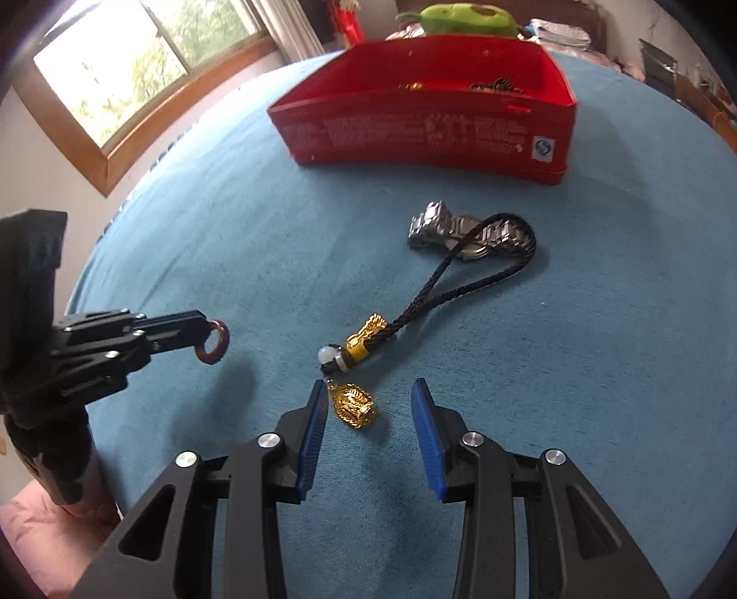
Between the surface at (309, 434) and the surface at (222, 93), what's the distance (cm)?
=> 186 centimetres
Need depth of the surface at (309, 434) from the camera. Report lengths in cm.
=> 8 centimetres
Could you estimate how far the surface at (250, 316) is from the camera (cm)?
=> 18 centimetres
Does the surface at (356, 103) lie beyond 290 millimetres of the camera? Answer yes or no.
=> No
